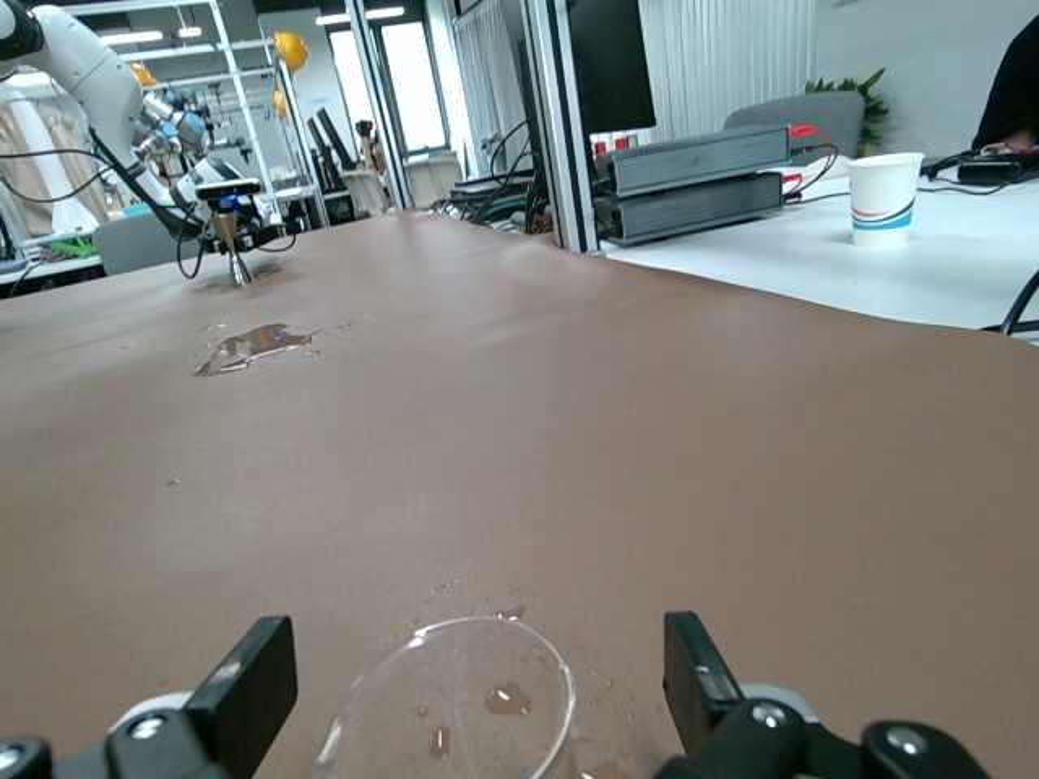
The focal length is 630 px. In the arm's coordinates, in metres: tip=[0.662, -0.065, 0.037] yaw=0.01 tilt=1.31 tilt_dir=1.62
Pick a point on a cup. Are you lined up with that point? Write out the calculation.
Cup: at (474, 701)
Where the gripper would land, going straight down: (513, 751)
Offset right in the image ≈ -0.013 m
Offset up in the image ≈ 0.020 m
Image right, in the arm's axes = (cos(yaw), sin(yaw)) = (cos(0.01), sin(0.01)) = (1.000, 0.010)
Image up, in the arm's axes = (-sin(yaw), cos(yaw)) = (-0.010, 1.000)
Move = offset right · image right + offset up · image up = -0.013 · (1.000, 0.010) + 0.020 · (-0.010, 1.000) = (-0.013, 0.020) m
Goal = tip + move = (0.662, -0.065) + (-0.013, 0.020) = (0.649, -0.045) m
Distance to move = √((-0.013)² + 0.020²) = 0.024 m
Lined up (within 0.02 m)? 0.024 ≥ 0.02, so no
